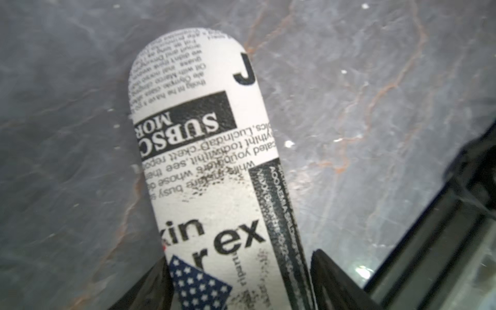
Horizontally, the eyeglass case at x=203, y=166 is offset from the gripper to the left.
